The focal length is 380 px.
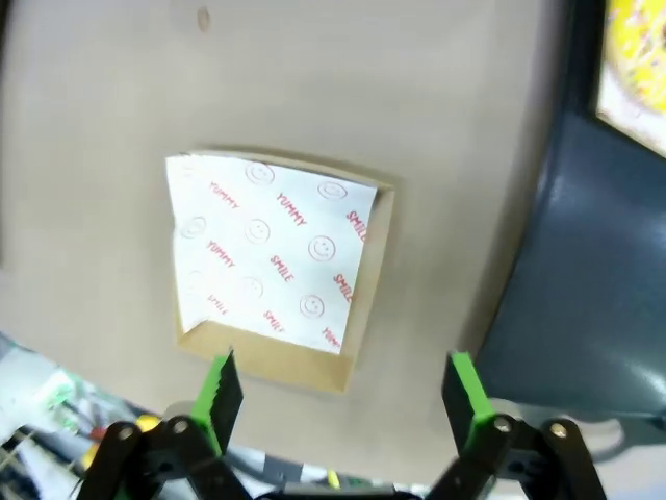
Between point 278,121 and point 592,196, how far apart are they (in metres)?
0.208

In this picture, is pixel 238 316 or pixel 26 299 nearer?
pixel 238 316

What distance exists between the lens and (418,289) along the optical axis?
246 mm

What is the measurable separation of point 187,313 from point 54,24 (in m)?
0.285

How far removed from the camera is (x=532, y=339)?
23.9 cm

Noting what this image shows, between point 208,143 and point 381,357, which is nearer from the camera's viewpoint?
point 208,143

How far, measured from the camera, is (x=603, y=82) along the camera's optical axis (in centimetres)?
15.5

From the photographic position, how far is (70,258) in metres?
0.288

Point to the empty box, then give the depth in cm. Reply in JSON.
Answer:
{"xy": [275, 250], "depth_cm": 25.1}

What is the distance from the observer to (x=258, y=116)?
0.225m

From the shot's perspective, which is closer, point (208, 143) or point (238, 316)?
point (208, 143)

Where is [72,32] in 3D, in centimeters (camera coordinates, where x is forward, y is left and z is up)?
(21.8, 21.9, 18.9)

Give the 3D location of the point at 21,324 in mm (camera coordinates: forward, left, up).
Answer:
(337, 378, -79)

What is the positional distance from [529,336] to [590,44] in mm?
203

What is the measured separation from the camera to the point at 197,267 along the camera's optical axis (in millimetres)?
248

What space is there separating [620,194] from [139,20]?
35.8 centimetres

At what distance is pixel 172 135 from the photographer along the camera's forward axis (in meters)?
0.237

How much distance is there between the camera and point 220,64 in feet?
0.710
